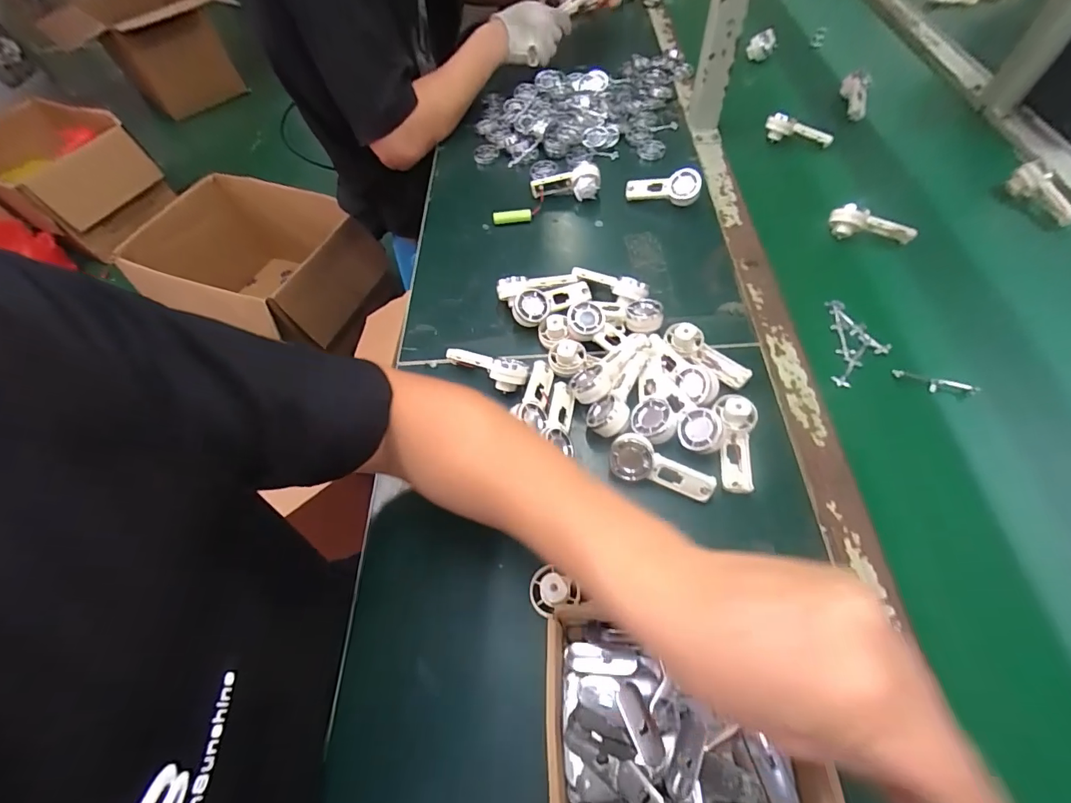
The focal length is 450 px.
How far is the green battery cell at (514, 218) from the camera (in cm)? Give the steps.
Opposite edges: (492, 219), (532, 215)
Physical size ≈ 5.6 cm
Size in the image = sqrt((532 - 492)^2 + (219 - 215)^2) = 40 px
Distance = focal length * physical size / size in the image = 450 * 5.6 / 40 = 63.0 cm
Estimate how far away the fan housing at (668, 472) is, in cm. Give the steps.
Opposite edges: (609, 451), (716, 481)
Physical size ≈ 10.0 cm
Size in the image = sqrt((716 - 609)^2 + (481 - 451)^2) = 111 px
Distance = focal length * physical size / size in the image = 450 * 10.0 / 111 = 40.5 cm
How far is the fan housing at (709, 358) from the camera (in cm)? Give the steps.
Opposite edges: (670, 326), (744, 386)
Physical size ≈ 10.0 cm
Size in the image = sqrt((744 - 670)^2 + (386 - 326)^2) = 95 px
Distance = focal length * physical size / size in the image = 450 * 10.0 / 95 = 47.4 cm
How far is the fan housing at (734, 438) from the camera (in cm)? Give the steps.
Opposite edges: (737, 394), (737, 494)
Physical size ≈ 9.3 cm
Size in the image = 494 - 394 = 100 px
Distance = focal length * physical size / size in the image = 450 * 9.3 / 100 = 41.9 cm
